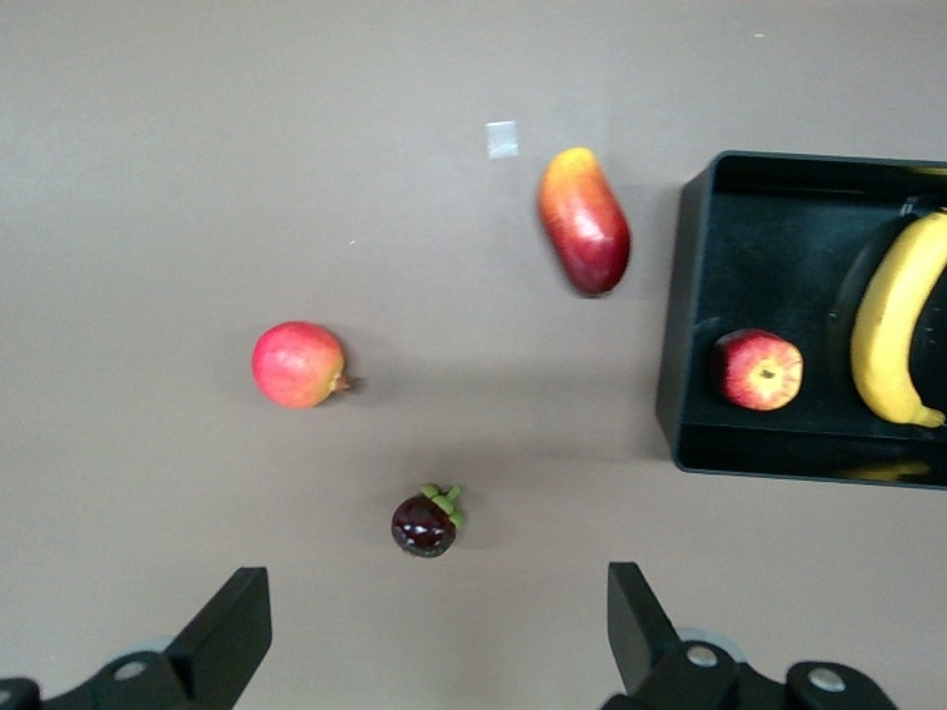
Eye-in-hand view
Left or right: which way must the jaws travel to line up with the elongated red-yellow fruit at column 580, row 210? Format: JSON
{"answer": "right"}
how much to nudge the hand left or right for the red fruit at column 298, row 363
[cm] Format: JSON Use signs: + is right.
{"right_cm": -14.3}
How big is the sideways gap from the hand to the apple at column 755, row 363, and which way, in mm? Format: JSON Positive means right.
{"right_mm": 237}
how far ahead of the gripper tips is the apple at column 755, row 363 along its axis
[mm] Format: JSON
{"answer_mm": 308}
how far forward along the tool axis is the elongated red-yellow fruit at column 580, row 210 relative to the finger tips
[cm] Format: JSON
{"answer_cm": 30.9}
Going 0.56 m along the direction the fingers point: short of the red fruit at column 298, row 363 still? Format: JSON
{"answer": false}
